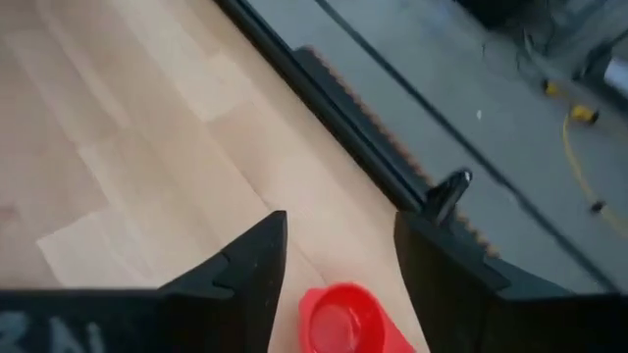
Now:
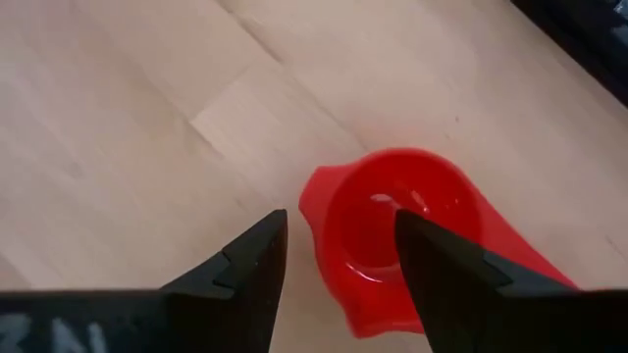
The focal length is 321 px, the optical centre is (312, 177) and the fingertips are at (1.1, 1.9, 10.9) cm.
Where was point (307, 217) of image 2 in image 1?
[301, 317]
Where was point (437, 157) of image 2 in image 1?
[364, 289]
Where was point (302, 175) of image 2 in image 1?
[293, 295]
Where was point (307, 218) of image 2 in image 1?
[301, 318]
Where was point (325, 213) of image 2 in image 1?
[308, 317]
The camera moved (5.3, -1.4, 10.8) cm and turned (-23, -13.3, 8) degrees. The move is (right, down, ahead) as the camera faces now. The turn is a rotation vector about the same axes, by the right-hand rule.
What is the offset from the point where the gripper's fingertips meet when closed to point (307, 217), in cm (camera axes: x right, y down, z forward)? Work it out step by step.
Same point in image 1: (301, 317)
Lens distortion: small
Without the rotation = (301, 317) rotated by (23, 13.3, -8) degrees = (385, 177)
Shift in x = 385 − 307 = 78 px
Pixels from centre = 385 − 312 = 73 px
Depth = (focal length × move right − pixels from centre × move ahead) ÷ shift = (321 × 5.3 − 73 × 10.8) ÷ 78 = (1701.3 − 788.4) ÷ 78 = 912.9 ÷ 78 = 11.7 cm
Right of the camera = (x − centre x) × depth ÷ focal length = (307 − 312) × 11.7 ÷ 321 = -0.2 cm
Down from the camera = (y − centre y) × depth ÷ focal length = (217 − 177) × 11.7 ÷ 321 = 1.5 cm
Offset = (right, down, depth) − fingertips = (-0.2, 1.5, 11.7) − (1.1, 1.9, 10.9) = (-1.3, -0.4, 0.8) cm
If I closed now, would that point be between the fingertips? maybe
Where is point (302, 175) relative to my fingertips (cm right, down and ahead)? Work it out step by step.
Same point in image 1: (293, 295)
Lens distortion: small
Without the rotation = (293, 295) rotated by (23, 13.3, -8) degrees = (375, 158)
Shift in x = 375 − 302 = 73 px
Pixels from centre = 375 − 312 = 63 px
Depth = (focal length × move right − pixels from centre × move ahead) ÷ shift = (321 × 5.3 − 63 × 10.8) ÷ 73 = (1701.3 − 680.4) ÷ 73 = 1020.9 ÷ 73 = 14.0 cm
Right of the camera = (x − centre x) × depth ÷ focal length = (302 − 312) × 14.0 ÷ 321 = -0.4 cm
Down from the camera = (y − centre y) × depth ÷ focal length = (175 − 177) × 14.0 ÷ 321 = -0.1 cm
Offset = (right, down, depth) − fingertips = (-0.4, -0.1, 14.0) − (1.1, 1.9, 10.9) = (-1.5, -2.0, 3.1) cm
If I closed now, would that point be between the fingertips? no
